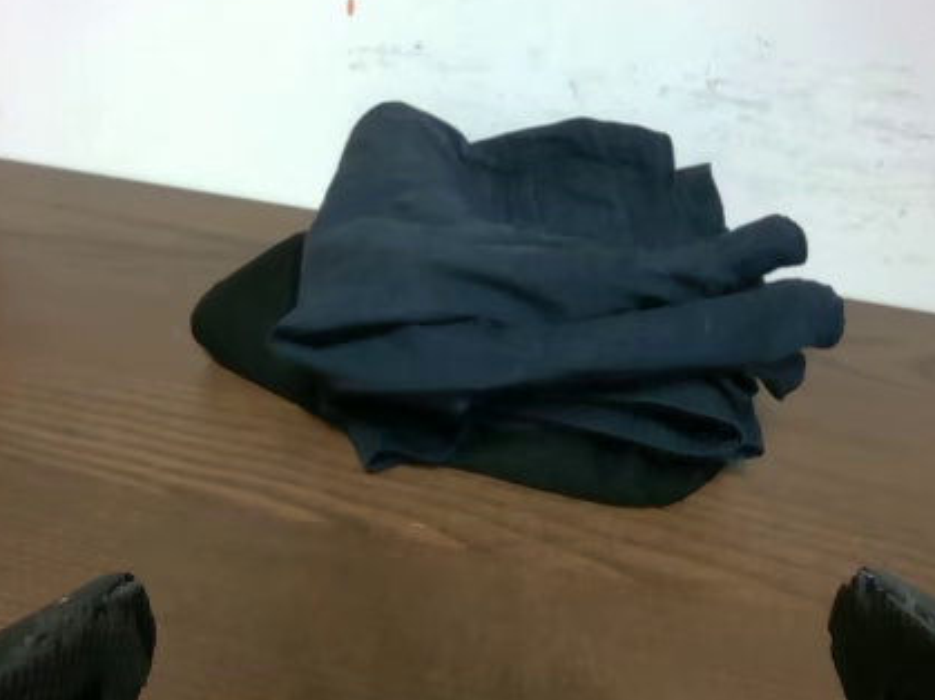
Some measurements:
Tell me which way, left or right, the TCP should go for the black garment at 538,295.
right
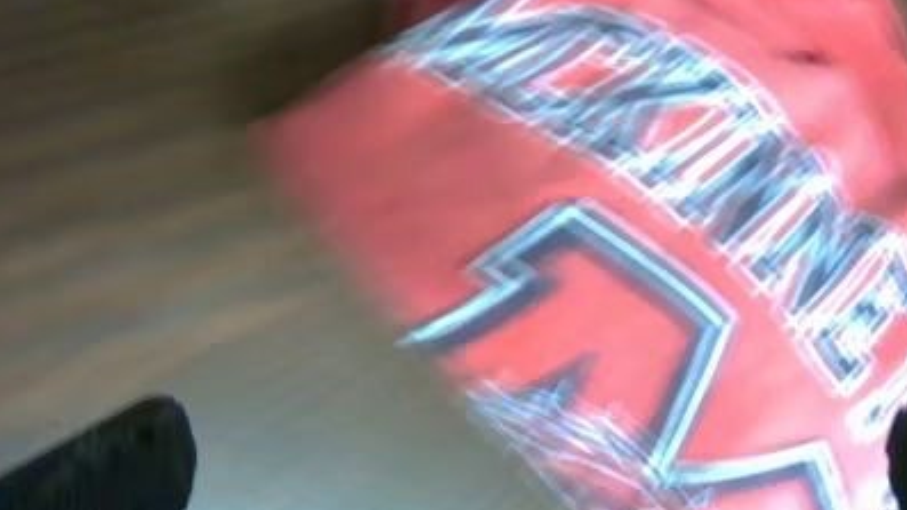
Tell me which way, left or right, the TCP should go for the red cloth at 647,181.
right
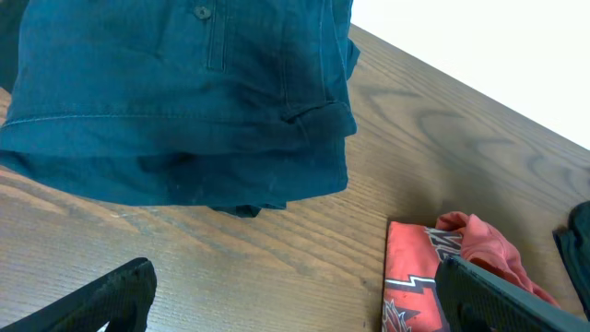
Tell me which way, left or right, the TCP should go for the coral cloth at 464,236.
right
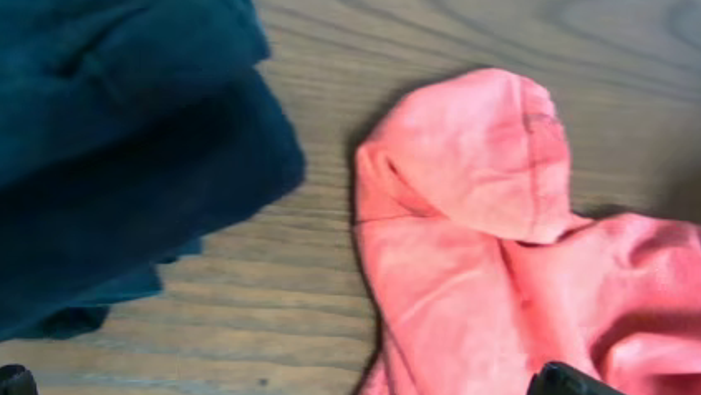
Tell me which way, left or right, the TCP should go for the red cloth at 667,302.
right
